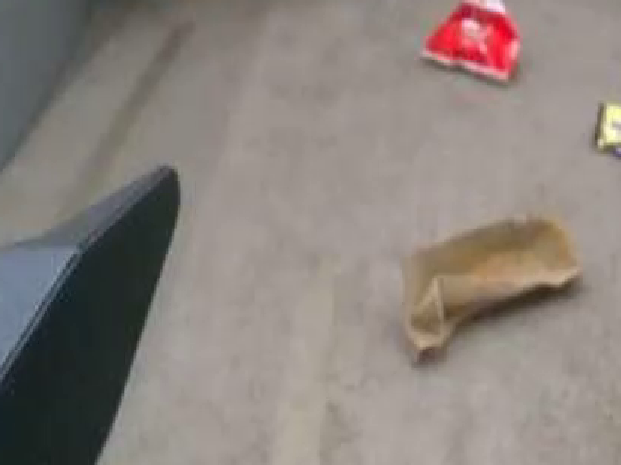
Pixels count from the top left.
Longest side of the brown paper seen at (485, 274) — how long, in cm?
17.7 cm end to end.
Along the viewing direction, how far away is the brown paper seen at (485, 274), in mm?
The camera is 717 mm from the brown paper seen at (485, 274).
